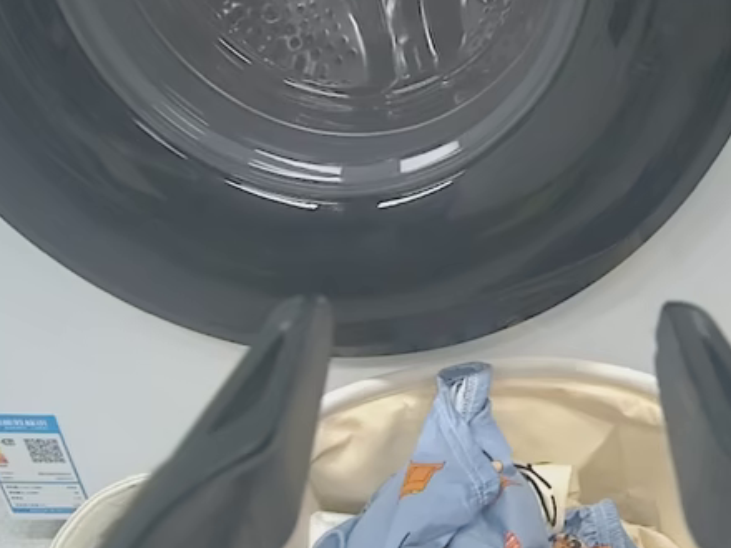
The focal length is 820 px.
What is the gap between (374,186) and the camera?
0.515m

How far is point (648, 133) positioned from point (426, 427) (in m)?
0.226

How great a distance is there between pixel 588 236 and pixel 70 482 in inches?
18.40

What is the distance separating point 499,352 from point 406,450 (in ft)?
0.304

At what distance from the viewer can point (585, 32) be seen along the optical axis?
0.434 metres

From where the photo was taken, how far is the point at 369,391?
55.5 centimetres

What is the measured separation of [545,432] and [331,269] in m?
0.194

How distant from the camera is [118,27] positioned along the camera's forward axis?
50.9cm

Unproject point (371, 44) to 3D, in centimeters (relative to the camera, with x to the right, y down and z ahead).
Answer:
(0.4, -13.9, 49.5)

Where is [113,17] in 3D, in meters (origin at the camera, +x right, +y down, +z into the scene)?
(-0.147, -0.152, 0.507)

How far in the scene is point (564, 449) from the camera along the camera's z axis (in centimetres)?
56.5

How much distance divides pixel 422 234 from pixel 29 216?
22.9cm

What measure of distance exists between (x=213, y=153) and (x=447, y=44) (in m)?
0.159

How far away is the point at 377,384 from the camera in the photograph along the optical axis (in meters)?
0.556

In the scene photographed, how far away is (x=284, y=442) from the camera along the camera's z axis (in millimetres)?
91

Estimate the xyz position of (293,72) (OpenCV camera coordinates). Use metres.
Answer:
(-0.043, -0.124, 0.512)

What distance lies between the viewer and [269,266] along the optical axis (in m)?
0.513

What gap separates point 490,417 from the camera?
532 mm
